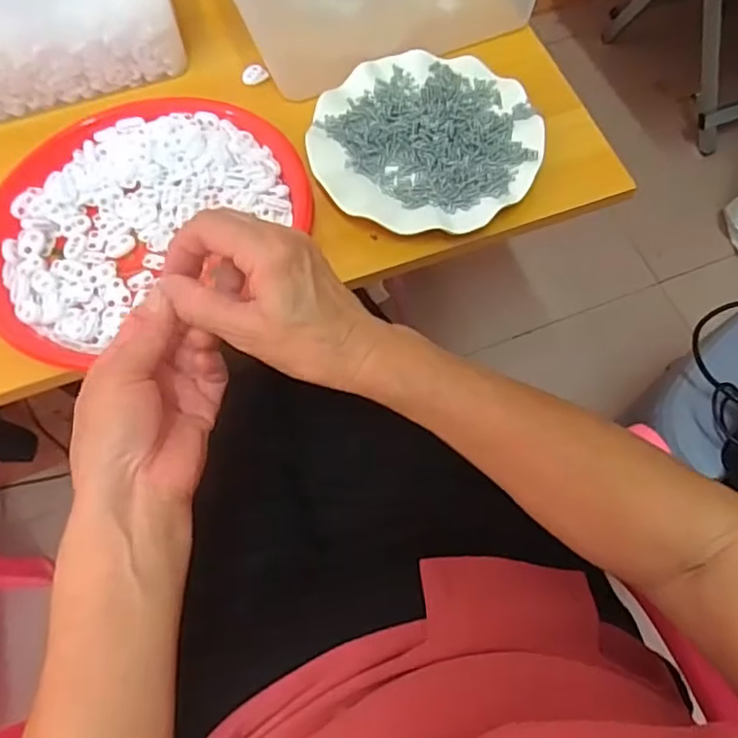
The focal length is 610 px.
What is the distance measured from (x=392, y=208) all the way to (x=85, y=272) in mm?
229

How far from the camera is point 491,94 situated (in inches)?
18.88

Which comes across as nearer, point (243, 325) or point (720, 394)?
point (243, 325)

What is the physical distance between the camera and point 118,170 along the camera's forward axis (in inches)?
19.45

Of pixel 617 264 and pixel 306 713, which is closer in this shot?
pixel 306 713

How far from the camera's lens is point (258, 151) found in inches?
19.04

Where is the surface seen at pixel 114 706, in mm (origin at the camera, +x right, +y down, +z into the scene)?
(-110, 148, 300)

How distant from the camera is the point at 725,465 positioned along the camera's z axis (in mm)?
547

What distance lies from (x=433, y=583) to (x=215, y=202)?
325 mm

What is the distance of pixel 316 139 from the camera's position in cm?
47.3

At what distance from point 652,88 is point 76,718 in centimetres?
116.7

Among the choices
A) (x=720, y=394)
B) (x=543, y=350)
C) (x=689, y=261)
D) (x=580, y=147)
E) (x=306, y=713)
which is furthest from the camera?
(x=543, y=350)

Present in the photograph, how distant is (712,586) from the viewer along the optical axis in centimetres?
28.5

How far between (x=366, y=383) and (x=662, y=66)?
0.98 metres

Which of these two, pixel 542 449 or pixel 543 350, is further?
pixel 543 350

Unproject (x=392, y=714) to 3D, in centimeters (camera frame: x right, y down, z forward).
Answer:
(1.3, 16.2, 30.6)

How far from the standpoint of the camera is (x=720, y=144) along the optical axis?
965 millimetres

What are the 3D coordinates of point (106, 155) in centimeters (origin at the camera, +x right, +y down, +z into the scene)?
(-20.7, -17.3, 49.9)

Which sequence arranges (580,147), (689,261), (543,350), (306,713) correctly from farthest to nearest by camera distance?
1. (543,350)
2. (689,261)
3. (580,147)
4. (306,713)

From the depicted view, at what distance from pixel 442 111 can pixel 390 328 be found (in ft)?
0.78

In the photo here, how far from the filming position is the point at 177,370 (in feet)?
1.23

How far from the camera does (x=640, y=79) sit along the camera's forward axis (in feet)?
3.38

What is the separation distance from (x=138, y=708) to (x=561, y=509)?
224 millimetres
